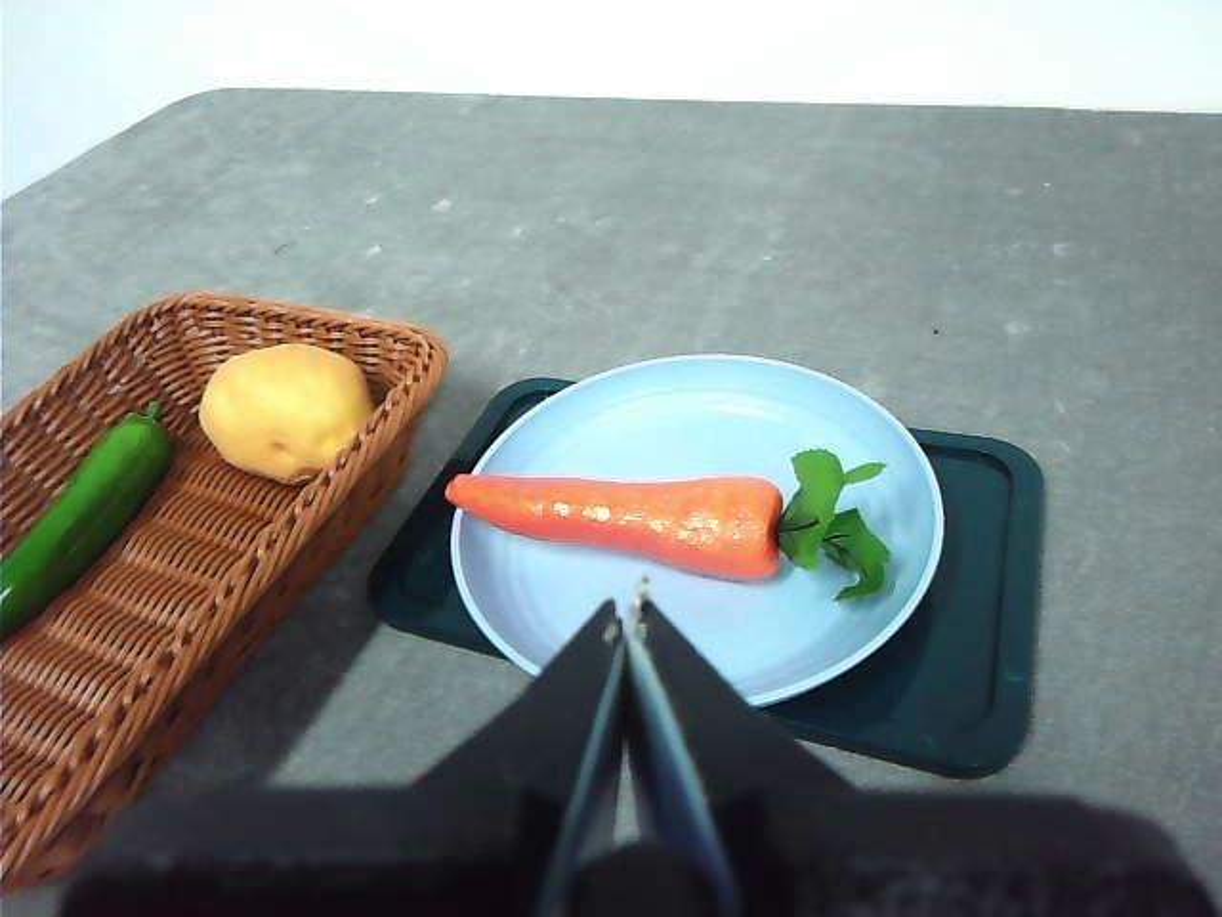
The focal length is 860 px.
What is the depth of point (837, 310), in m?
0.497
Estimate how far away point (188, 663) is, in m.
0.288
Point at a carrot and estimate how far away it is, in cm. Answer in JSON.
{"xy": [621, 520], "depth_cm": 34.3}
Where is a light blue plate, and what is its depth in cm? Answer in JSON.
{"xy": [552, 589], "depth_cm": 36.4}
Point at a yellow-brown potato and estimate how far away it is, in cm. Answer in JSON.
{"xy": [287, 407], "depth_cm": 38.6}
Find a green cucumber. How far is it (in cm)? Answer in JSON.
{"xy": [83, 512], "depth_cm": 39.7}
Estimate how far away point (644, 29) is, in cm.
70.4
